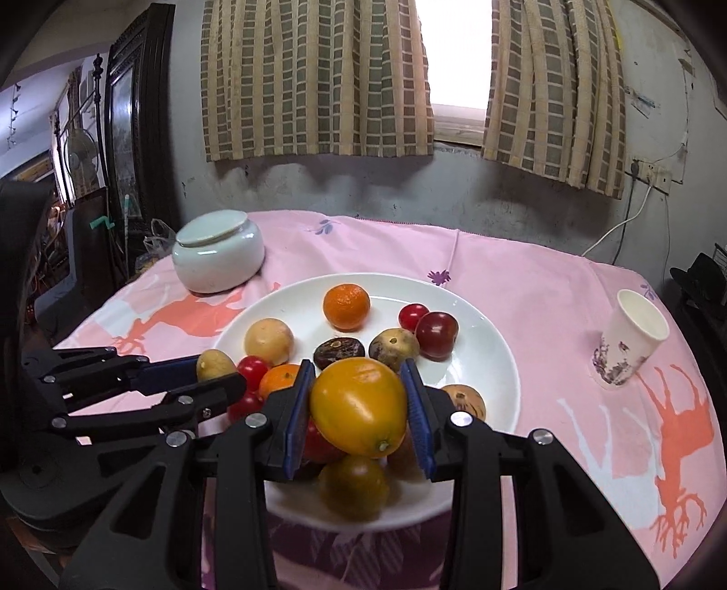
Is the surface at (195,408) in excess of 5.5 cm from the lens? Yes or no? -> Yes
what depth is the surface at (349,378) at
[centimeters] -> 9.7 cm
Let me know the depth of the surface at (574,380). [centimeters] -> 20.4 cm
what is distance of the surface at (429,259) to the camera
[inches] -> 14.9 in
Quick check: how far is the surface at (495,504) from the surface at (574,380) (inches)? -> 9.6 in
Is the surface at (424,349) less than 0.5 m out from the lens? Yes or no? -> Yes
